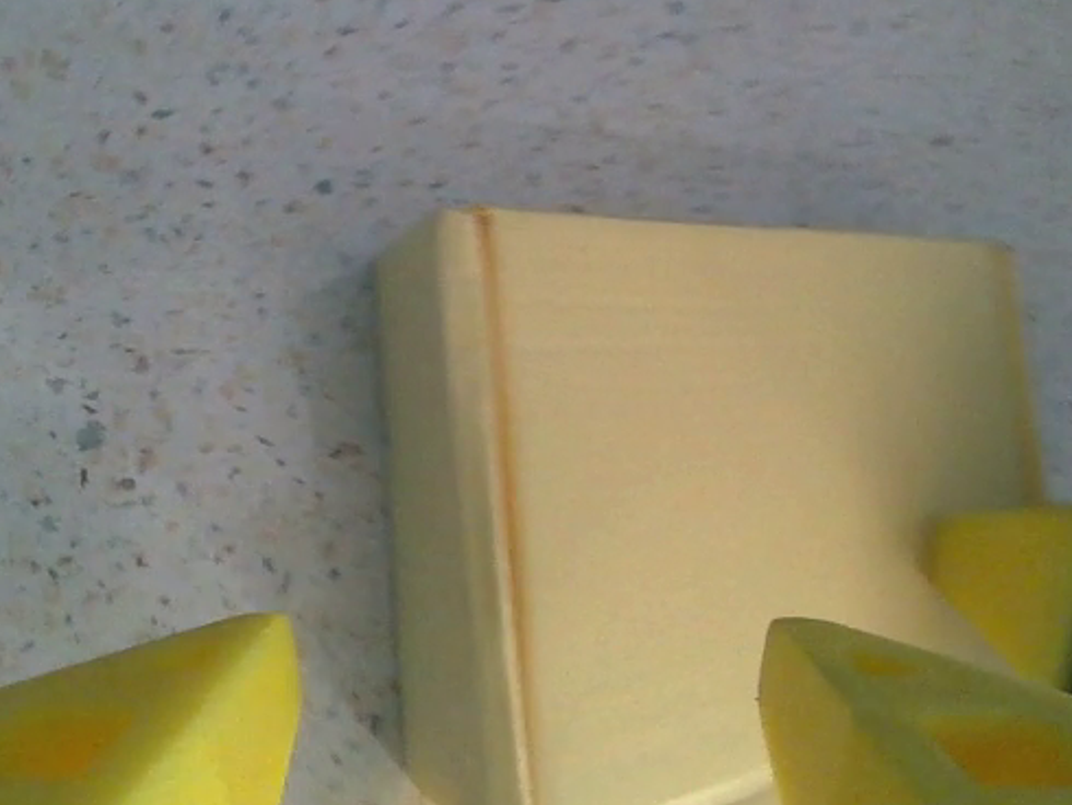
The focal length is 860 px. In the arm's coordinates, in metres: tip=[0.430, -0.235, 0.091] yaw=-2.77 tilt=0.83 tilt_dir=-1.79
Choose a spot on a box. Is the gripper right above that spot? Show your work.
Box: pixel (736, 545)
Going straight down, the gripper lands at: (317, 597)
Gap right in the image ≈ 0.062 m
Gap up in the image ≈ 0.010 m
Image right, in the arm's axes = (cos(yaw), sin(yaw)) = (cos(-2.77), sin(-2.77)) = (-0.932, -0.363)
Image up, in the arm's axes = (-sin(yaw), cos(yaw)) = (0.363, -0.932)
Move = gap right * image right + gap up * image up = 0.062 * (-0.932, -0.363) + 0.010 * (0.363, -0.932) = (-0.054, -0.032) m
New position = tip + move = (0.430, -0.235) + (-0.054, -0.032) = (0.376, -0.267) m
Distance to move = sqrt((-0.054)^2 + (-0.032)^2) = 0.063 m
Lined up (within 0.02 m)? 0.063 >= 0.02, so no
